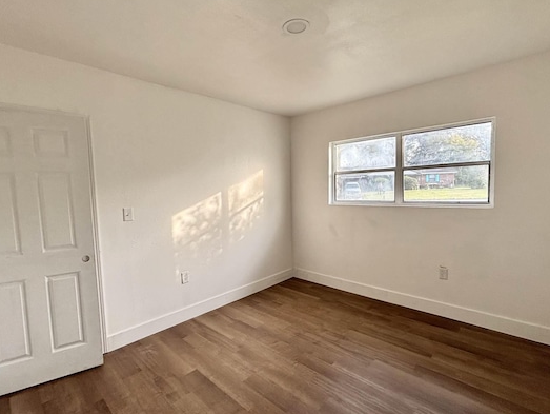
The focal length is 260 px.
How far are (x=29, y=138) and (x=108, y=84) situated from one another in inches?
31.5

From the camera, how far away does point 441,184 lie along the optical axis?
2.93 m

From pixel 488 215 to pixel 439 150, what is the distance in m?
0.83

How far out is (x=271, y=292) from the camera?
382 cm

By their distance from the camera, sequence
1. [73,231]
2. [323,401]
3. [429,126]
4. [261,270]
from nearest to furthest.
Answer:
[323,401], [73,231], [429,126], [261,270]

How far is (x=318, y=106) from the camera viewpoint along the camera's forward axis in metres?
3.70

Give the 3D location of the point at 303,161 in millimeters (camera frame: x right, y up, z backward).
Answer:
(439, 702, -4132)

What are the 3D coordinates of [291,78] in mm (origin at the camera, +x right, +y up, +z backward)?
(168, 1297, -2684)

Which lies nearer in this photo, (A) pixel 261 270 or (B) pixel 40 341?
(B) pixel 40 341

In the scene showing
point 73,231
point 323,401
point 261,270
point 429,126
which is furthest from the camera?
point 261,270

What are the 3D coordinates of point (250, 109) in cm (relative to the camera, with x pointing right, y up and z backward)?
(-34, 135, -367)

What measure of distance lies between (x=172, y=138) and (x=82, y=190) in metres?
1.02

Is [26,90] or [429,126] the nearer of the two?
[26,90]

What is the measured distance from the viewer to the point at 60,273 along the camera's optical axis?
216 cm

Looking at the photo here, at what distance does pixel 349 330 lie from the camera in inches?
108

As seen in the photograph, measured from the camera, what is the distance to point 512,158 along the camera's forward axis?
8.11 feet

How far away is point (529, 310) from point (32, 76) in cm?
470

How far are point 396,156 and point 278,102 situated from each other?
1.65 meters

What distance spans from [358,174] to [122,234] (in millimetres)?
2937

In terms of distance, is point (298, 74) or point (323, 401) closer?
point (323, 401)

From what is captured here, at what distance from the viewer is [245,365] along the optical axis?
2.24 meters

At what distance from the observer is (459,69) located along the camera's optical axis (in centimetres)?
257

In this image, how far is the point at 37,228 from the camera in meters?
2.06
